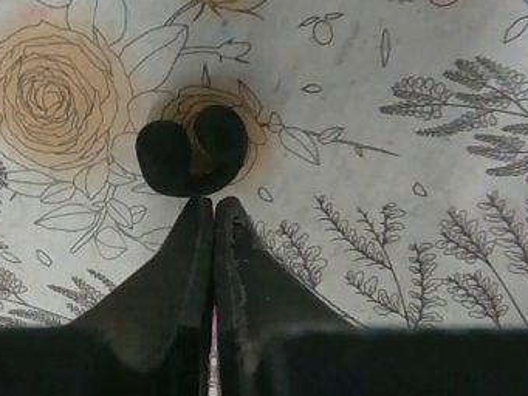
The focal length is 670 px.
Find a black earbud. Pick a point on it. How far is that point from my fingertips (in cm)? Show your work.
Where the fingertips would meet: at (214, 212), depth: about 14.9 cm
Black earbud: at (164, 146), depth: about 16.1 cm
Ahead = object depth - fingertip depth = 16.1 - 14.9 = 1.2 cm
Right of the fingertips: about -1.2 cm
Down from the fingertips: about -1.4 cm
Straight-line distance = sqrt(ahead^2 + right^2 + down^2) = sqrt(1.2^2 + (-1.2)^2 + (-1.4)^2) = 2.2 cm
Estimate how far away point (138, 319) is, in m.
0.080
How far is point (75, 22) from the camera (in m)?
0.165
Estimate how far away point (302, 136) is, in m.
0.163
